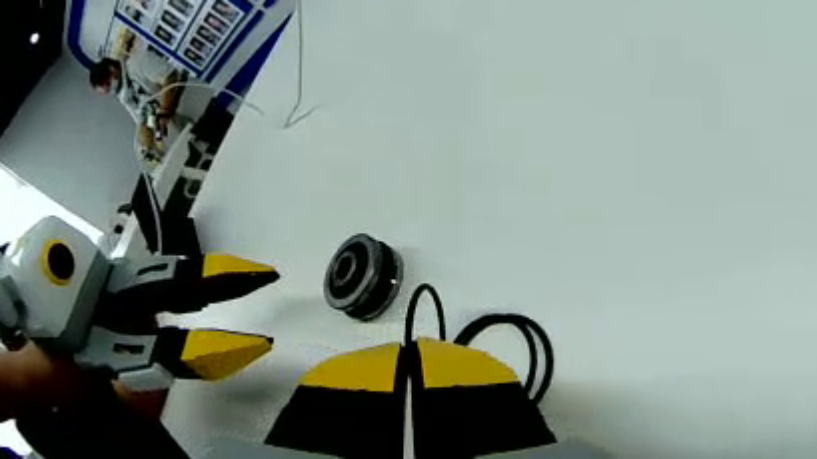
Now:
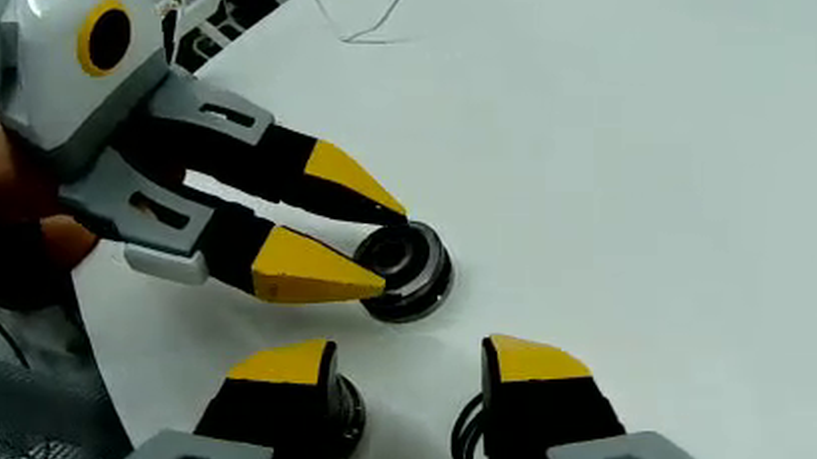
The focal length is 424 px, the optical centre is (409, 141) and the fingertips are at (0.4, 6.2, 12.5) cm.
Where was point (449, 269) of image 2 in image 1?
[391, 256]
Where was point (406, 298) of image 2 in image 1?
[363, 293]
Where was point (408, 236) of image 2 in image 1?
[352, 248]
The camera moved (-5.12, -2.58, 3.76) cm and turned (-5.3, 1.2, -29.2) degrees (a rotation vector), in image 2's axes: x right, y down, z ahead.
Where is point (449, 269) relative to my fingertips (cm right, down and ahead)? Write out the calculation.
Same point in image 1: (391, 256)
Lens distortion: small
Corrected for the turn = (391, 256) rotated by (5.3, -1.2, 29.2) degrees = (340, 192)
Shift in x = 340 - 449 = -109 px
Pixels from centre = 340 - 409 = -69 px
Depth = (focal length * move right - pixels from centre * move ahead) / shift = (424 * (-5.12) - (-69) * 3.76) / (-109) = (-2170.88 - (-259.44)) / (-109) = -1911.44 / (-109) = 17.5 cm
Right of the camera: about 1.7 cm
Down from the camera: about 5.5 cm
From the fingertips = (right, down, depth) - fingertips = (1.7, 5.5, 17.5) - (0.4, 6.2, 12.5) = (1.3, -0.7, 5.0) cm
Is that point where the fingertips would close? no
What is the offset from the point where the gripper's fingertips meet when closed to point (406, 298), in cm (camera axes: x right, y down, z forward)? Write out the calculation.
Same point in image 1: (363, 293)
Lens distortion: small
Corrected for the turn = (363, 293) rotated by (5.3, -1.2, 29.2) degrees = (298, 210)
Shift in x = 298 - 406 = -108 px
Pixels from centre = 298 - 409 = -111 px
Depth = (focal length * move right - pixels from centre * move ahead) / shift = (424 * (-5.12) - (-111) * 3.76) / (-108) = (-2170.88 - (-417.36)) / (-108) = -1753.52 / (-108) = 16.2 cm
Right of the camera: about -0.1 cm
Down from the camera: about 6.3 cm
From the fingertips = (right, down, depth) - fingertips = (-0.1, 6.3, 16.2) - (0.4, 6.2, 12.5) = (-0.5, 0.1, 3.7) cm
Is that point where the fingertips would close? no
